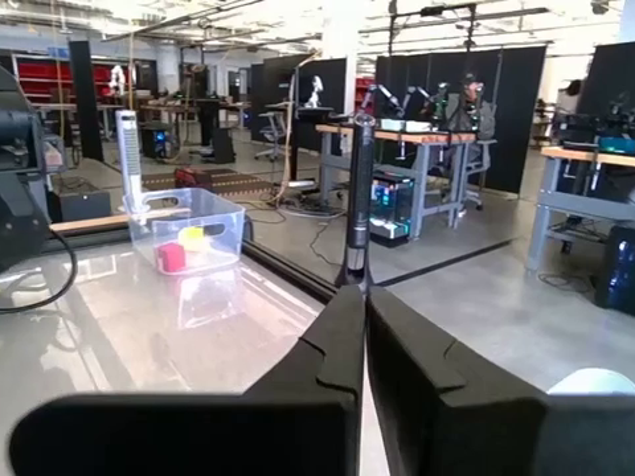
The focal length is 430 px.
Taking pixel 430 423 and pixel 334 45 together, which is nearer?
pixel 430 423

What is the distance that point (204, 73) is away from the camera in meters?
4.631

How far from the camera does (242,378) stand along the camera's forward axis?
0.389 metres

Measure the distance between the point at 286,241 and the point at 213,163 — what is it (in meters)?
1.882

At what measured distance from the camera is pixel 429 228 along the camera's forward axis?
379.0 cm

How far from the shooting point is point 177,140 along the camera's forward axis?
4.738 metres

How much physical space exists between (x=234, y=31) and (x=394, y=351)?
5.143 meters

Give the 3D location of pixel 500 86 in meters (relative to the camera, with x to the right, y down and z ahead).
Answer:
(1.754, -1.449, 4.067)

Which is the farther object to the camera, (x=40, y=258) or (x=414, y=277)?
(x=414, y=277)

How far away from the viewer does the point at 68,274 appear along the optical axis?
1.957 feet

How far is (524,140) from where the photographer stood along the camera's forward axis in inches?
157.91

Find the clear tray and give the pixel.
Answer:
(189,225)

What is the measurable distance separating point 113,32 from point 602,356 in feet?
16.187

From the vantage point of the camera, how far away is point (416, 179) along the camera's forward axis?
3326 mm

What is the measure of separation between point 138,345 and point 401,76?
4.238 m

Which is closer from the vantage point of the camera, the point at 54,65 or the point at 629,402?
the point at 629,402

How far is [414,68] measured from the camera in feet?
13.461

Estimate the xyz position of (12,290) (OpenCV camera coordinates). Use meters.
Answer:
(-0.391, 0.067, 0.541)
